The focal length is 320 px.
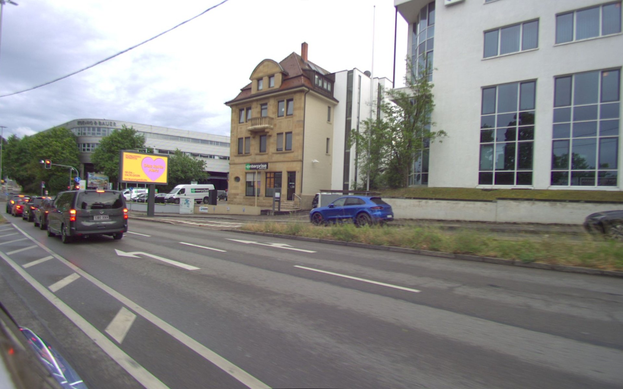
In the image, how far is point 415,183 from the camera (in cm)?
2355

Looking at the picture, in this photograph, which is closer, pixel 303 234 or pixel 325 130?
pixel 303 234

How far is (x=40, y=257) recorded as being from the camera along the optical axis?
8.84 m

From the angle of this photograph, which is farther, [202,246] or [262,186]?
[262,186]

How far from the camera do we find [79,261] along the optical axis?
8144 mm

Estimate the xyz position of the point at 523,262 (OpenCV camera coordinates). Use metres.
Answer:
(4.86, 1.50, 7.26)

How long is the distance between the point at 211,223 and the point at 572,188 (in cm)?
2177

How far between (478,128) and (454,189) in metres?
3.90

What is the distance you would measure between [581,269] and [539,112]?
1509cm

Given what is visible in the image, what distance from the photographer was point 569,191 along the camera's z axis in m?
16.1

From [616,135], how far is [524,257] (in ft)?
47.7

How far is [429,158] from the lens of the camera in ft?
71.5

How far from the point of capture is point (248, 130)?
107 feet

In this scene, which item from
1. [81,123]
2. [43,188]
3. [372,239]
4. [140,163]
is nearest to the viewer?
[372,239]

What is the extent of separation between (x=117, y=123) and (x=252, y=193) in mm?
55577

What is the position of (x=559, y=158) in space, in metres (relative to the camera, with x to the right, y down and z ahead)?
(13.87, -1.89, 17.76)

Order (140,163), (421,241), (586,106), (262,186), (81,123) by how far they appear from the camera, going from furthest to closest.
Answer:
(81,123), (262,186), (140,163), (586,106), (421,241)

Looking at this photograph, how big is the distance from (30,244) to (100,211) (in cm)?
293

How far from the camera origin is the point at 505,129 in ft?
63.3

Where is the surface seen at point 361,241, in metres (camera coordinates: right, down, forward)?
(1.81, 1.52, 10.60)

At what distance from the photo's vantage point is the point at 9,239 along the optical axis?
1331 cm

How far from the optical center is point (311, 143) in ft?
101

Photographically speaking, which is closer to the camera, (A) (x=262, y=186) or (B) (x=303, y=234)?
(B) (x=303, y=234)
